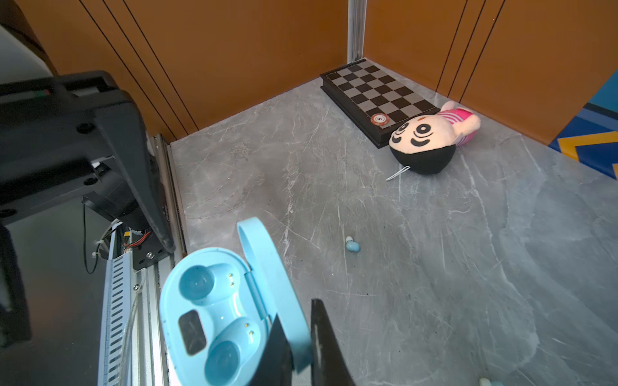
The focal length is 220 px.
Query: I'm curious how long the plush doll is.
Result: About 0.162 m.
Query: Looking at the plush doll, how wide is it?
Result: I'd say 0.089 m.
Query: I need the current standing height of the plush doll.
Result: Its top is 0.095 m up.
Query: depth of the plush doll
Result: It's 0.373 m away.
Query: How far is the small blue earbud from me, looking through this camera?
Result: Depth: 0.355 m.
